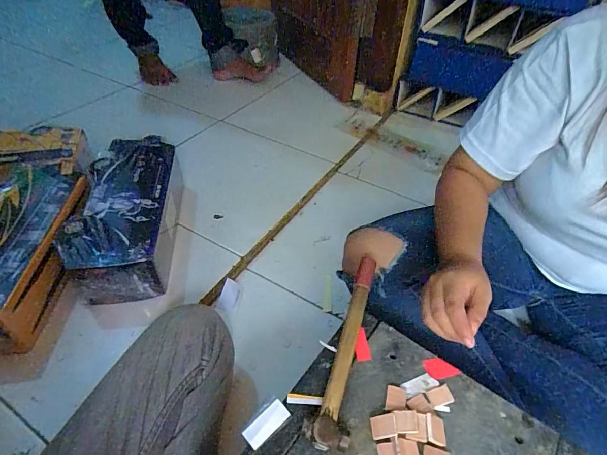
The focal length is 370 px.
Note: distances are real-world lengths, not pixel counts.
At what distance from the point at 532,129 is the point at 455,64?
67.4 cm

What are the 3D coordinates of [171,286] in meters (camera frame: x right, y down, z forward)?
(-0.247, 0.110, 0.704)

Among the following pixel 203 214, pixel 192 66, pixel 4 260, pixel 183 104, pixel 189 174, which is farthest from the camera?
pixel 192 66

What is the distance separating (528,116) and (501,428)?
0.38 metres

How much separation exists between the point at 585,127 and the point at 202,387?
581 millimetres

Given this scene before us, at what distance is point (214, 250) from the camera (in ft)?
2.52

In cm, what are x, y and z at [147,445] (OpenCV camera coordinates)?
(-17.6, 24.5, 42.3)

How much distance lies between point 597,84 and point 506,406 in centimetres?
38.9

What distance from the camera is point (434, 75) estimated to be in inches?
43.20

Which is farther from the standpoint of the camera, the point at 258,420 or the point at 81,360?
the point at 81,360

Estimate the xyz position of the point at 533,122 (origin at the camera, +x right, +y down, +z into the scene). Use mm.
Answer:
(304, -139, 490)

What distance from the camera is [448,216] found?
54.2cm

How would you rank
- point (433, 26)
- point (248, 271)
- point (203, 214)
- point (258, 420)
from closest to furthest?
point (258, 420) < point (248, 271) < point (203, 214) < point (433, 26)

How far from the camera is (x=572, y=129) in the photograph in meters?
0.47

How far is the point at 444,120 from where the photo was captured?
113.9cm

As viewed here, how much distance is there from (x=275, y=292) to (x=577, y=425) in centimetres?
48.5

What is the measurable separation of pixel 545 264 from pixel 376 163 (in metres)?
0.53

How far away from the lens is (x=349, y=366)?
39.5 cm

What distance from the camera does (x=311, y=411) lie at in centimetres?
37.6

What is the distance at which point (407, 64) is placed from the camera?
1.14 meters

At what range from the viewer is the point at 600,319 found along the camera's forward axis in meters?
0.53

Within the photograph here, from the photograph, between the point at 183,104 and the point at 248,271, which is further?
the point at 183,104

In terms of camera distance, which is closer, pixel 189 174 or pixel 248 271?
pixel 248 271
